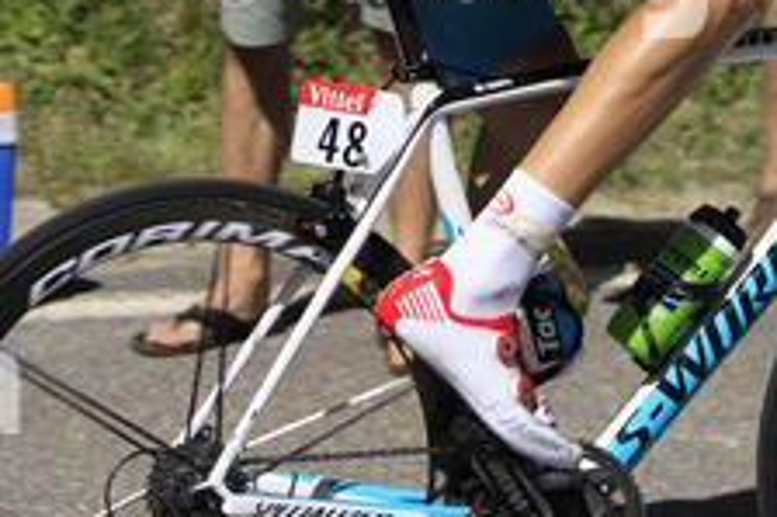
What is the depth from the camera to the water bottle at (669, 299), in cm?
417.2
